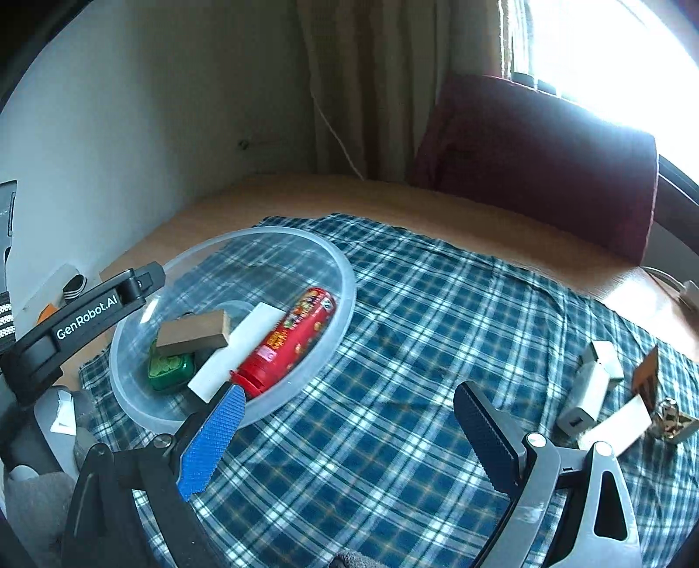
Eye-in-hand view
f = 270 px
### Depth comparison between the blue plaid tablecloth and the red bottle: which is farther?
the red bottle

